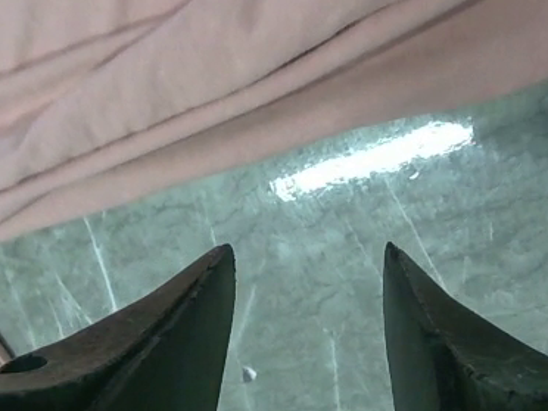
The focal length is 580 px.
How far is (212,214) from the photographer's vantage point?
0.246 metres

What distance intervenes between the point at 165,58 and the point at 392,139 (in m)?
0.081

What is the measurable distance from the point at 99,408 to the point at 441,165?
0.471ft

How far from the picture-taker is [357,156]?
199 millimetres

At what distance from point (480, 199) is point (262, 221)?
3.47 inches

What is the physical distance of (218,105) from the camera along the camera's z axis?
20.3 cm

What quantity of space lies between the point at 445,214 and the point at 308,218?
0.054m

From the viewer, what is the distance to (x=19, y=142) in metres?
0.254

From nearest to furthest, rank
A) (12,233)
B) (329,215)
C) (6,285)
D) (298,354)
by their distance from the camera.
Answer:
(329,215) → (298,354) → (12,233) → (6,285)

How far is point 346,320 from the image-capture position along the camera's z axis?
237 mm

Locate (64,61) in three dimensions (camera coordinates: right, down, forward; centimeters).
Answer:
(-8.6, -6.0, 24.6)

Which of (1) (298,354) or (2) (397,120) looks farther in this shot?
(1) (298,354)

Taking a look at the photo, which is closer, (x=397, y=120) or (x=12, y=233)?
(x=397, y=120)

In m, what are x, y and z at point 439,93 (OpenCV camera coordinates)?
(0.051, -0.034, 0.173)

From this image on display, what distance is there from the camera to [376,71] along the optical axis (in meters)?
0.179

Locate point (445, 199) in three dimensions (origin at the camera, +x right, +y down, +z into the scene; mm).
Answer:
(58, -2, 190)

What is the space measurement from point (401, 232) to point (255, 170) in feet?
0.199

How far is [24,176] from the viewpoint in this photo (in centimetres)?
26.9

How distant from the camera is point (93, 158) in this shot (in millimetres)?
249

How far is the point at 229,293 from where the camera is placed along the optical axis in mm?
143

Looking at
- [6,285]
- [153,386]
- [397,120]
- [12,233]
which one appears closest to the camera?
[153,386]

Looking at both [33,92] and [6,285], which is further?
[6,285]
